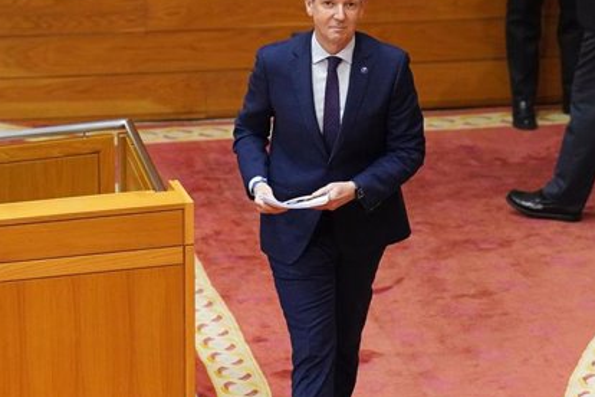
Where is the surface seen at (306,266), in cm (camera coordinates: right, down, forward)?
(2, 15, 816)

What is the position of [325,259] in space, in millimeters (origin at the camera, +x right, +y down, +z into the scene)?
(62, 136, 8187)

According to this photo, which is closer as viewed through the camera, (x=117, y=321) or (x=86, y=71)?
(x=117, y=321)

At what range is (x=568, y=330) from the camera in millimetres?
10644

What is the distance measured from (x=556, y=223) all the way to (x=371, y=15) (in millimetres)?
2593

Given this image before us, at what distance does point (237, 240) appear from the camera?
12.2 meters

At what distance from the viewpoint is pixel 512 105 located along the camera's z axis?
15.1 m

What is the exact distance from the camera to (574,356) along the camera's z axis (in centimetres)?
1025

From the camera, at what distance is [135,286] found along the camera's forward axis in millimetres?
8230

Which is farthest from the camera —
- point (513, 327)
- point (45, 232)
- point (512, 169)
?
point (512, 169)

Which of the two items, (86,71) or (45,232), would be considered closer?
(45,232)

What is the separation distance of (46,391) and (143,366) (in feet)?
0.78

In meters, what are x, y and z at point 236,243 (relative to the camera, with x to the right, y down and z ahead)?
(-0.20, 0.15, 12.16)

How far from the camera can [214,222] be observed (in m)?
12.6

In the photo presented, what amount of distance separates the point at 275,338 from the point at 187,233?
7.83 feet

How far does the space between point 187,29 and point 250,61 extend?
0.29 meters

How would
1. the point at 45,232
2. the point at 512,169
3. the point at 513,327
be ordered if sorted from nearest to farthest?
the point at 45,232, the point at 513,327, the point at 512,169

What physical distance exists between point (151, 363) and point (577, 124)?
422 centimetres

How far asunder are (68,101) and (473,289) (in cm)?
380

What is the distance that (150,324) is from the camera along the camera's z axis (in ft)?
27.2

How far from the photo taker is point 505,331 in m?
10.7

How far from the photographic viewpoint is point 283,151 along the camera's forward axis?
26.9 feet
